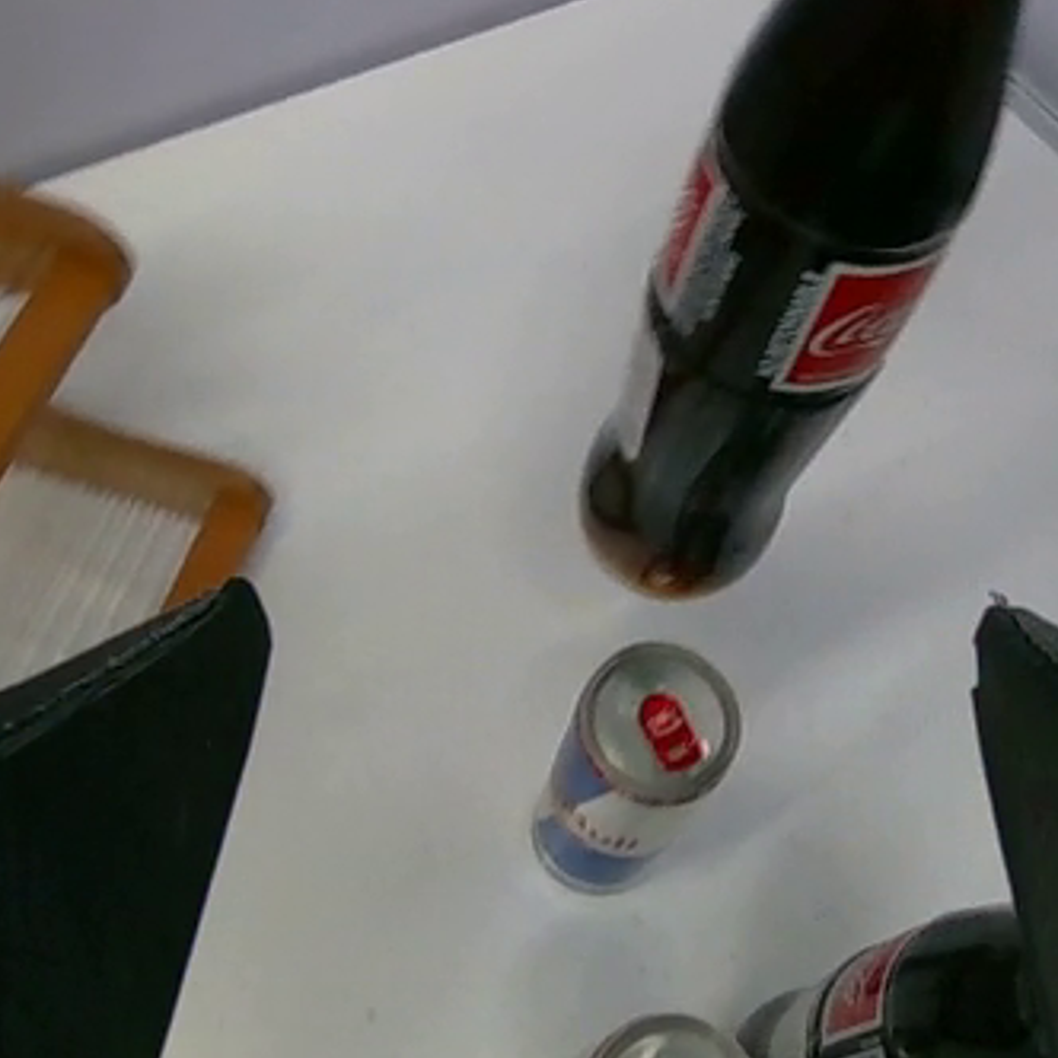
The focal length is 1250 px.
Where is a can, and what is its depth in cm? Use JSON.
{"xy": [651, 740], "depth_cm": 38.9}
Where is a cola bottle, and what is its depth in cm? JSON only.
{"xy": [842, 154], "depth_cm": 25.2}
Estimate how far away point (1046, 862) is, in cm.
12.1
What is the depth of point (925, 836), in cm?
53.2
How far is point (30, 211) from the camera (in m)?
0.392
